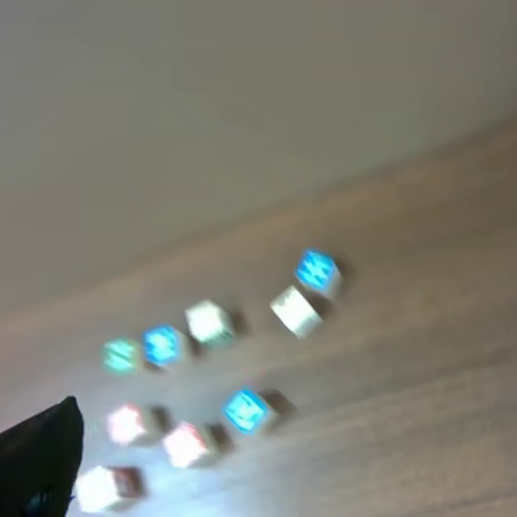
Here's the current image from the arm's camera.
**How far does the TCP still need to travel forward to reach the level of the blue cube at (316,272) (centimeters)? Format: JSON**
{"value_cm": 34.7}

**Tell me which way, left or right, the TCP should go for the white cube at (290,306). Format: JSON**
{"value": "left"}

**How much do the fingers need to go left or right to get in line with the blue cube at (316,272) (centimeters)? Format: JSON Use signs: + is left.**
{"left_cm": -0.7}

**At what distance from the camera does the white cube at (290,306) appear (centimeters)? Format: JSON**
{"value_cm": 45.8}

